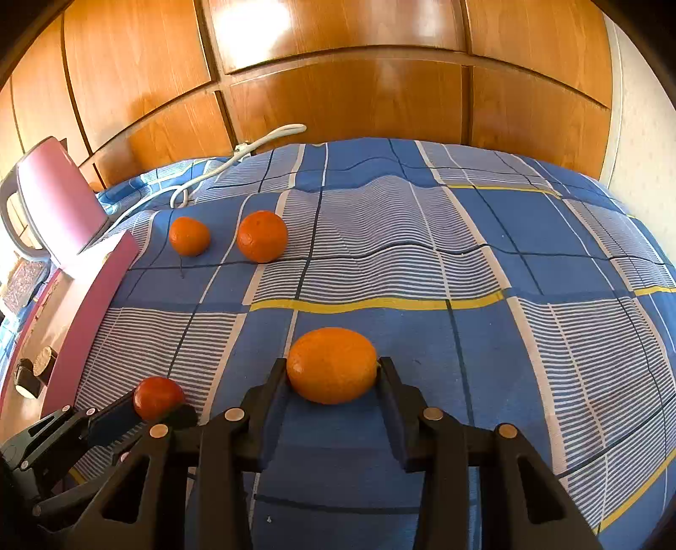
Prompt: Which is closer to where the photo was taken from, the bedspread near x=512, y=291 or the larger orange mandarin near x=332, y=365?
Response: The larger orange mandarin, by the look of it.

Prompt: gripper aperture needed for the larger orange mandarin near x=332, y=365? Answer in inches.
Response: About 1.5 in.

